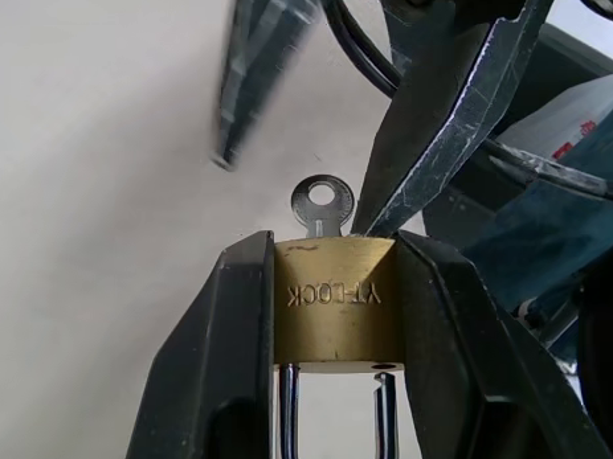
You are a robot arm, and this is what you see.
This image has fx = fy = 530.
The brass padlock at (338, 300) appears at a camera distance of 0.093 m.
The spot at pixel (44, 320) lies at roughly 0.213 m from the camera.
The 3D distance between the key at (323, 199) and the brass padlock at (338, 300) comes to 0.024 m.
